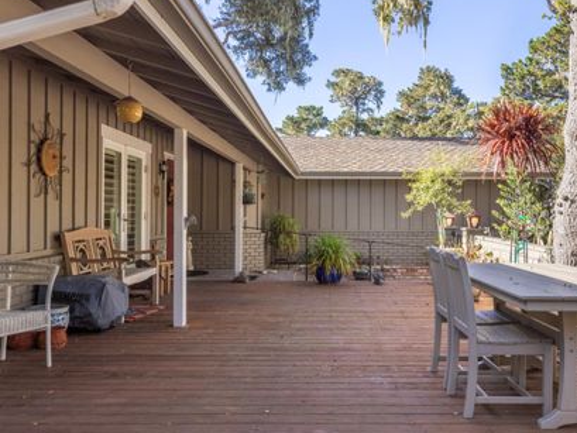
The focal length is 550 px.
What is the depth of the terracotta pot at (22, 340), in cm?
462.5
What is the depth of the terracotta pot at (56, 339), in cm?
468.8
